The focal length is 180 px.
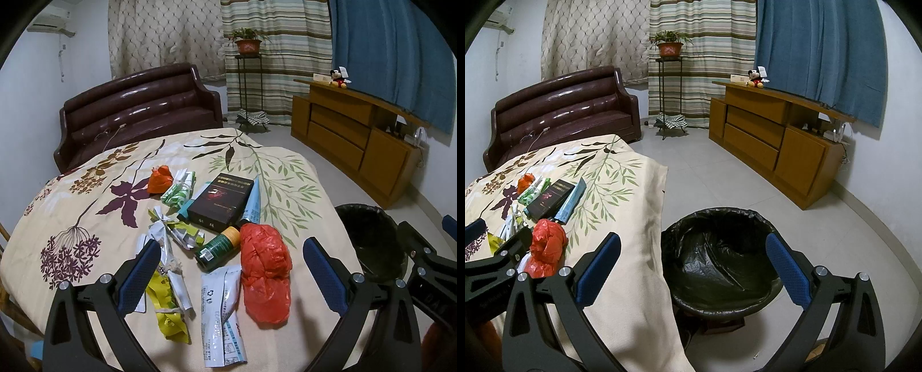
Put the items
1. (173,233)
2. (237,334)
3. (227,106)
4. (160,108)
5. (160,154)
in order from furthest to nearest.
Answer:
1. (227,106)
2. (160,108)
3. (160,154)
4. (173,233)
5. (237,334)

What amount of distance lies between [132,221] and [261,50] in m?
2.336

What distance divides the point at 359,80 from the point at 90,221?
6.789ft

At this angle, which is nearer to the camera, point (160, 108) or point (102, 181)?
point (102, 181)

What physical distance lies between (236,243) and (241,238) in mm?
15

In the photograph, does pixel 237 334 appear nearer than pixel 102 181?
Yes

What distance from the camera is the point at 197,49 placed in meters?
1.740

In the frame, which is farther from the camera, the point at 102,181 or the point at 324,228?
the point at 102,181

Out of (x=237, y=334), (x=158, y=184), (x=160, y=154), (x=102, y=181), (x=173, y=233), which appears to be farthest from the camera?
(x=160, y=154)

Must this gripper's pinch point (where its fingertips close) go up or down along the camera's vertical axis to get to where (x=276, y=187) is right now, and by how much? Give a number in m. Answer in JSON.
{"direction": "up", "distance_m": 0.043}

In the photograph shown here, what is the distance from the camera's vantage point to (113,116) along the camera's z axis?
1578mm

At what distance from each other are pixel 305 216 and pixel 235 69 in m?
2.309

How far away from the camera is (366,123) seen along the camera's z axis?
33.81 inches

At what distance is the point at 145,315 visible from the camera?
12.4cm

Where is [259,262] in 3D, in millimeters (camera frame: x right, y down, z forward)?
(24, 58, 138)

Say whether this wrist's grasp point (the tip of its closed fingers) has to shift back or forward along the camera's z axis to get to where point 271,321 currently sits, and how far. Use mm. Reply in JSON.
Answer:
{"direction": "back", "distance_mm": 21}

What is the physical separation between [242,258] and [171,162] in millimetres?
261

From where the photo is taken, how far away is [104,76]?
5.006 feet

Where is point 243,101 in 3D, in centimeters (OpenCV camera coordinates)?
(15.3, -114.4, 200.7)

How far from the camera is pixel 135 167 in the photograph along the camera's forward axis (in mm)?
346

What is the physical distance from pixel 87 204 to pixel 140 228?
0.169 m

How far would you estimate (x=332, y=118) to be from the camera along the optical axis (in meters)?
1.194

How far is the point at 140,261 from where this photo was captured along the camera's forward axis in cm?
8.2

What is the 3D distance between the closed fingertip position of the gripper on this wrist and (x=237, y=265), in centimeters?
4.8

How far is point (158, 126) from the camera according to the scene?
150.1 centimetres

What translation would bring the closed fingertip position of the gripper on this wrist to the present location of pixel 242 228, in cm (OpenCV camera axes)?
(1.1, 0.1, 4.1)

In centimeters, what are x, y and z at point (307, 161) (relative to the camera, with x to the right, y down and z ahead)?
(15.4, -6.1, 32.6)
